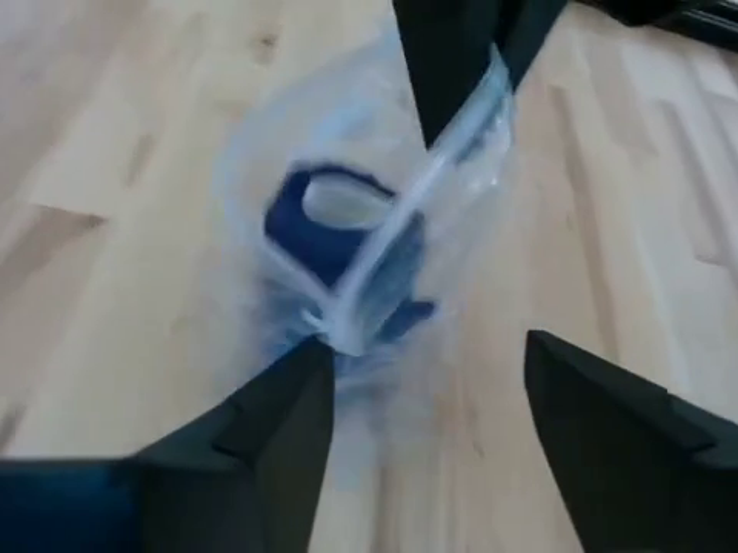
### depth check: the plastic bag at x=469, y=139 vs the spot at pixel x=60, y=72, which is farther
spot at pixel x=60, y=72

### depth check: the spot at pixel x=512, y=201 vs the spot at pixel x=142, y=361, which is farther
spot at pixel x=512, y=201

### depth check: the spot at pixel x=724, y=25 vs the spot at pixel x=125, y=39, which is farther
spot at pixel x=724, y=25

